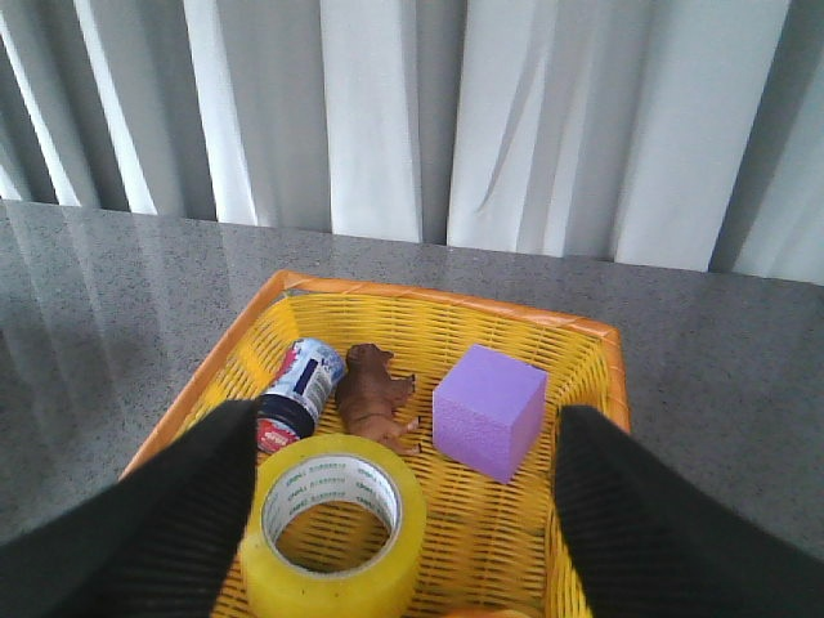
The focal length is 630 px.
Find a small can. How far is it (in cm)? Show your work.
Pixel: (310, 372)
Endpoints: (267, 452), (324, 343)
Size in the image = √((324 − 267)² + (452 − 343)²) = 123 px
Physical size ≈ 8.9 cm
Distance from the camera = focal length × physical size / size in the image = 630 × 8.9 / 123 = 45.6 cm
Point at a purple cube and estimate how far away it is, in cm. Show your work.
Pixel: (487, 402)
Endpoints: (463, 462), (512, 358)
Size in the image = √((512 − 463)² + (462 − 358)²) = 115 px
Physical size ≈ 8.2 cm
Distance from the camera = focal length × physical size / size in the image = 630 × 8.2 / 115 = 44.9 cm
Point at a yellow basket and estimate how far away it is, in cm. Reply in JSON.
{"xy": [496, 554], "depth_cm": 40.9}
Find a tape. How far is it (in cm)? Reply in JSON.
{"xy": [336, 466], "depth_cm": 41.1}
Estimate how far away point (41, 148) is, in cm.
75.0
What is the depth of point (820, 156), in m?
0.59
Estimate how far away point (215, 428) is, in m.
0.10
